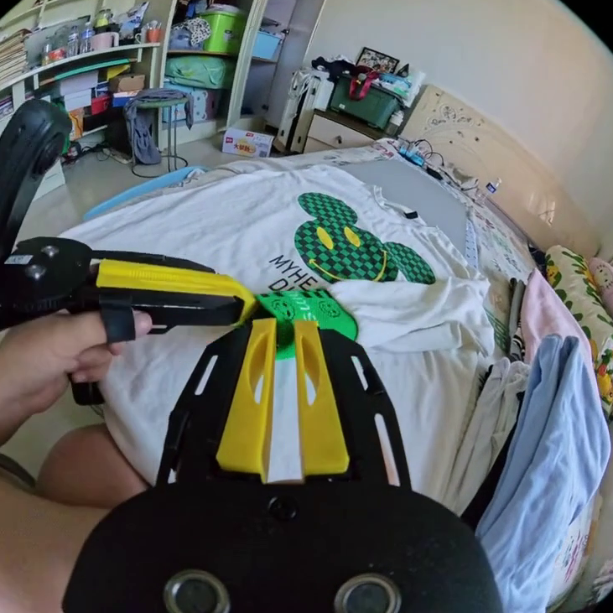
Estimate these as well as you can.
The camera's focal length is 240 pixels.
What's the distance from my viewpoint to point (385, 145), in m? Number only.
1.585
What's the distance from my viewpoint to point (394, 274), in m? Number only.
0.466
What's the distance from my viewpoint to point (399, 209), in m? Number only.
0.715
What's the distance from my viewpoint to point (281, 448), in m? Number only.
0.220
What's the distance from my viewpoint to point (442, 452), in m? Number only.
0.267
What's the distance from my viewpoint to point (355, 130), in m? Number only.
1.735
